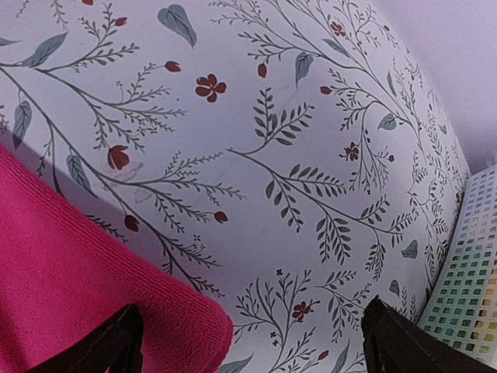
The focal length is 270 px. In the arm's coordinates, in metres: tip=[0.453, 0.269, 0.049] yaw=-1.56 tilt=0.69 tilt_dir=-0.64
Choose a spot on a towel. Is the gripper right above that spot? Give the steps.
Towel: pixel (67, 276)
Spot straight below the gripper: (219, 293)
Error right in the image ~ -0.073 m
Error up in the image ~ 0.015 m
Image right, in the arm's axes = (cos(yaw), sin(yaw)) = (cos(-1.56), sin(-1.56)) = (0.011, -1.000)
Image up, in the arm's axes = (-sin(yaw), cos(yaw)) = (1.000, 0.011)
Move = error right * image right + error up * image up = -0.073 * (0.011, -1.000) + 0.015 * (1.000, 0.011) = (0.014, 0.073) m
New position = tip + move = (0.453, 0.269) + (0.014, 0.073) = (0.467, 0.342) m
Distance to move = sqrt(0.014**2 + 0.073**2) = 0.074 m
Lined up (within 0.02 m)? 0.074 >= 0.02, so no
